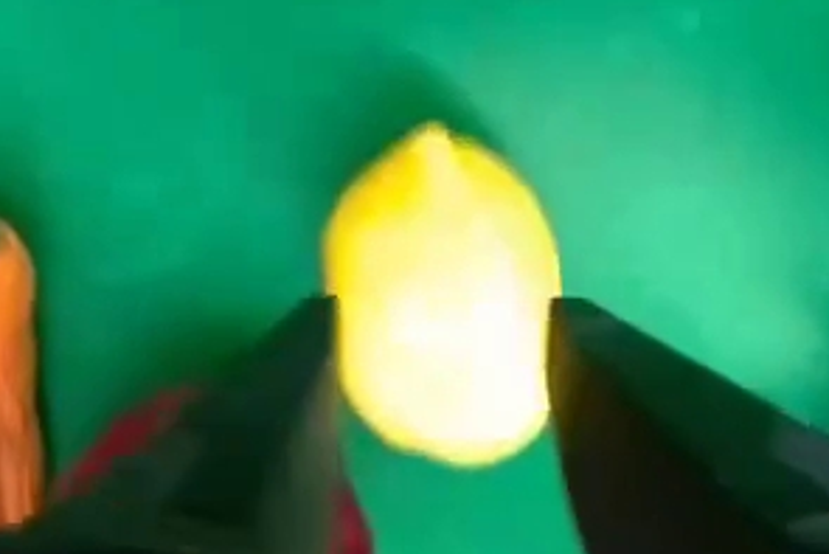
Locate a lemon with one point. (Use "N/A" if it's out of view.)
(x=442, y=324)
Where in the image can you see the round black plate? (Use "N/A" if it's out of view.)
N/A
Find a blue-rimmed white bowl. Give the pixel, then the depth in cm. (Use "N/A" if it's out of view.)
N/A
